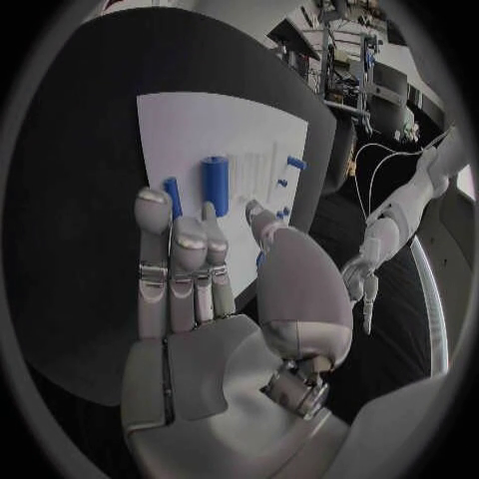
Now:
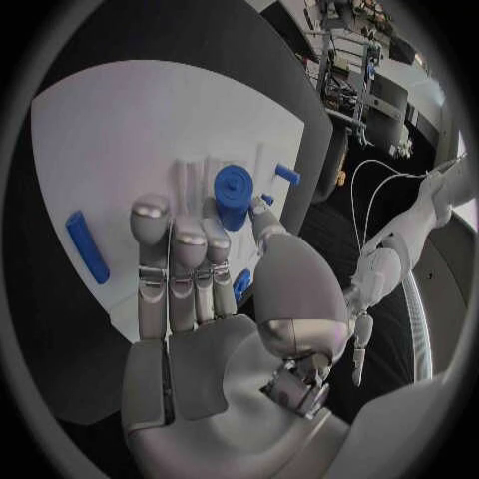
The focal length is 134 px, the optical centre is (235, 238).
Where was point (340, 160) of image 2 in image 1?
[349, 150]
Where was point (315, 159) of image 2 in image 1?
[321, 151]
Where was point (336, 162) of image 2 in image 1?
[345, 153]
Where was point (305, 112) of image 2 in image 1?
[308, 112]
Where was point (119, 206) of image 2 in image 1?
[192, 179]
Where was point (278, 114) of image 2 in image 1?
[286, 119]
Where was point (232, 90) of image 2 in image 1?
[255, 109]
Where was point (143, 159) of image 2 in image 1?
[208, 152]
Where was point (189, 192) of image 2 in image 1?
[234, 174]
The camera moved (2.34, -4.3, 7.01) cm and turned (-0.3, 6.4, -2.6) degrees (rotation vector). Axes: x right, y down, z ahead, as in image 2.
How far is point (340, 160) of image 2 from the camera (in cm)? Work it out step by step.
Same point in image 1: (349, 150)
Lens distortion: too large to triangulate
Depth: about 96.9 cm
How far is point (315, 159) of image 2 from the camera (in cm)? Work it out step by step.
Same point in image 1: (321, 151)
Lens distortion: too large to triangulate
Depth: about 39.5 cm
